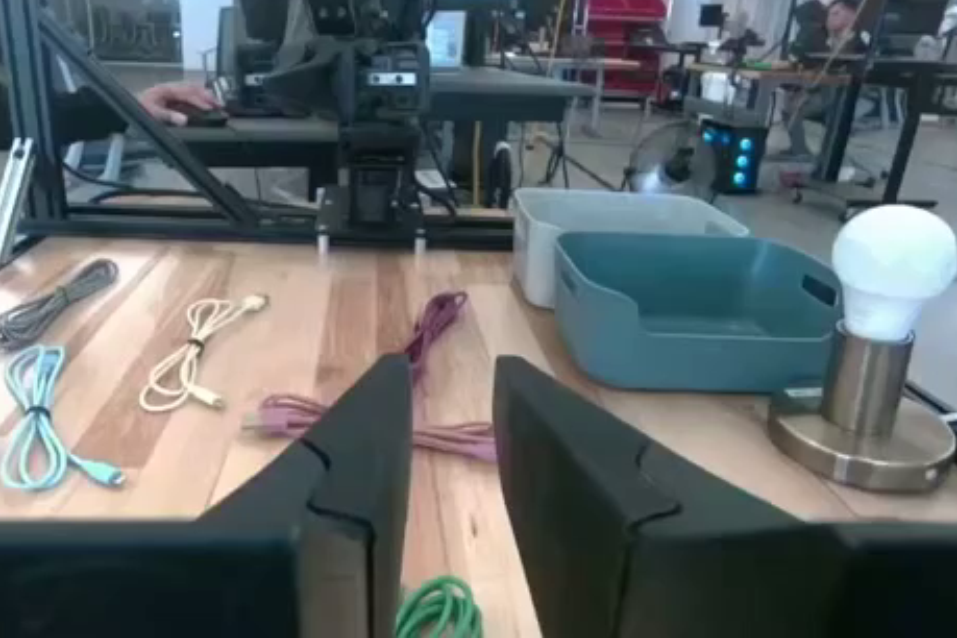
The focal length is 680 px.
the white bulb range from camera - 368 mm
the white bulb length - 77 mm
farther from lens, the white bin at pixel (653, 211) or the teal bin at pixel (695, 313) - the white bin
